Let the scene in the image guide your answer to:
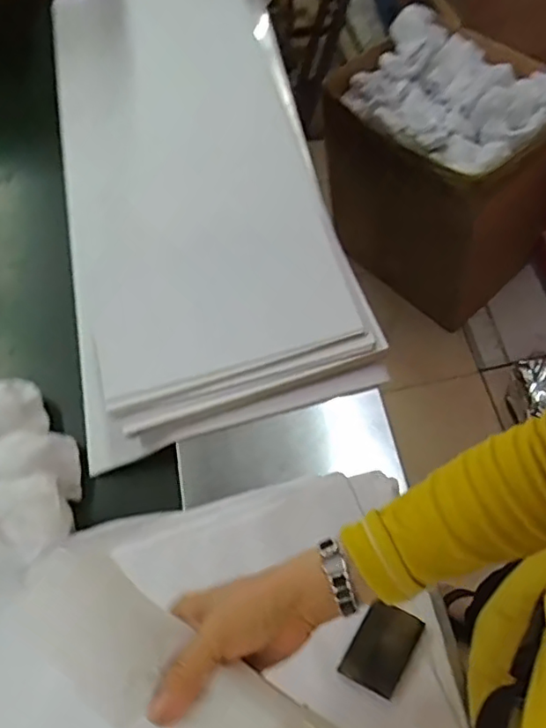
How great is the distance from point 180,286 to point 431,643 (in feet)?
1.409

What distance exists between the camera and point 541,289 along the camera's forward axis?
1.466 metres

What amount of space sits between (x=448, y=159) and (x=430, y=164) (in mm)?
40

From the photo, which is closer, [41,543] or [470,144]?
[41,543]

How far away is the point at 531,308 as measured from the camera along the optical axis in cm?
147.5

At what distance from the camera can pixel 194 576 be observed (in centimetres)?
53.7

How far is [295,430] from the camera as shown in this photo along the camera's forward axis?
0.627m

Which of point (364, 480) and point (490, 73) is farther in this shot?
point (490, 73)

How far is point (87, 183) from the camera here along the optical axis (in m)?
0.896

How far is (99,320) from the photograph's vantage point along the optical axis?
660 millimetres

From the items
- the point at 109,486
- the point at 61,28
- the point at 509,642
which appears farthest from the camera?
the point at 61,28

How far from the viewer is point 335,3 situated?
1.774 metres

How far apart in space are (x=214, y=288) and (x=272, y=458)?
0.196 meters

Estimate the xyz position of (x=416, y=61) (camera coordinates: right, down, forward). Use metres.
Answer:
(0.316, -0.651, 1.343)

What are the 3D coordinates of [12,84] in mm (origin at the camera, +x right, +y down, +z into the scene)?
(-433, -466, 1115)

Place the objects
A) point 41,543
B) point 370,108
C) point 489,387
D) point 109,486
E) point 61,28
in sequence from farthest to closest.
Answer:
point 489,387, point 370,108, point 61,28, point 109,486, point 41,543

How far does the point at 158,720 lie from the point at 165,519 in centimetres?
27.5

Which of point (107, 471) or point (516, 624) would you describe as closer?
point (516, 624)

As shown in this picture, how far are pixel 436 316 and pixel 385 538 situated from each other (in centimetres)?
129.7

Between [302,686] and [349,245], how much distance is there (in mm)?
1313

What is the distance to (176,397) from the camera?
0.651 meters

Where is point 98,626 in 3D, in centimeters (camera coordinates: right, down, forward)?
(-9.8, 14.8, 33.6)

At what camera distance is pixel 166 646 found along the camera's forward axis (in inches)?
13.51
